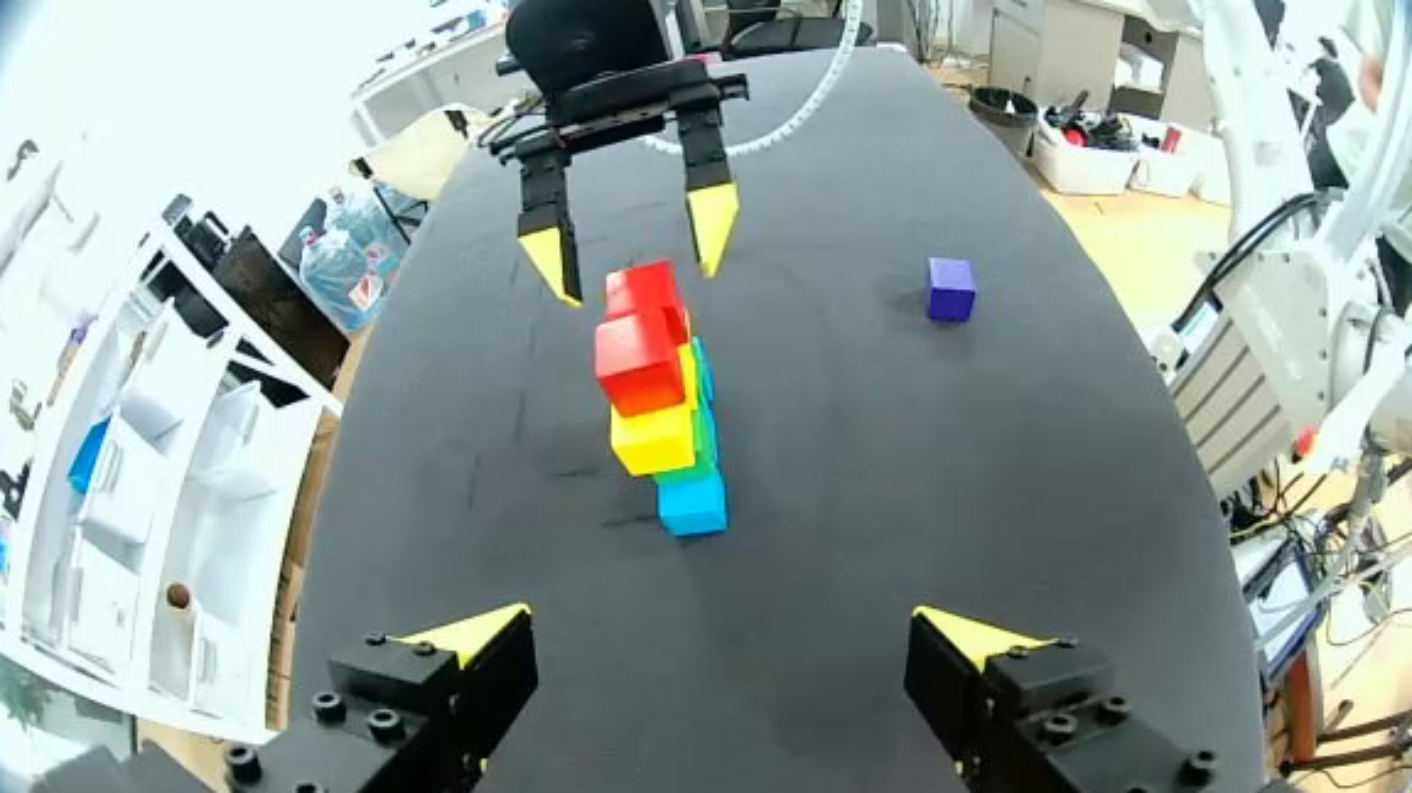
<question>If the two objects were actually the same size, which would look smaller in the image, the purple cube near (954, 290) or the red cube near (637, 371)?
(a) the red cube (b) the purple cube</question>
<answer>b</answer>
<question>If a cord tied at the lens exactly reached the red cube near (637, 371), would it be too short for the purple cube near (954, 290)?
(a) no (b) yes</question>
<answer>b</answer>
<question>Which has fewer pixel columns between it and the image's left edge: the red cube near (637, 371) or the purple cube near (954, 290)?
(a) the purple cube (b) the red cube</question>
<answer>b</answer>
<question>If someone named the wrong side of the red cube near (637, 371) for the purple cube near (954, 290) from the camera's view, which side would the error say: left or right?
(a) right (b) left</question>
<answer>b</answer>
